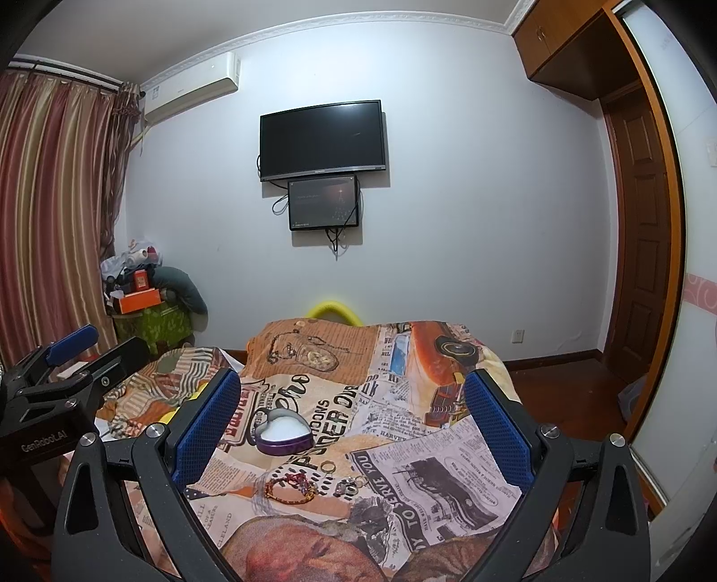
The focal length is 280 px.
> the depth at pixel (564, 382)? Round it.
That's 141 centimetres.
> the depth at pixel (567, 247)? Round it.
That's 142 centimetres.
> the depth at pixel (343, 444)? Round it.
That's 41 centimetres.
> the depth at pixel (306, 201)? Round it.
That's 148 centimetres.
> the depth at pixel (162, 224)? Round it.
That's 169 centimetres.
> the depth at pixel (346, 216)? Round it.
That's 148 centimetres.
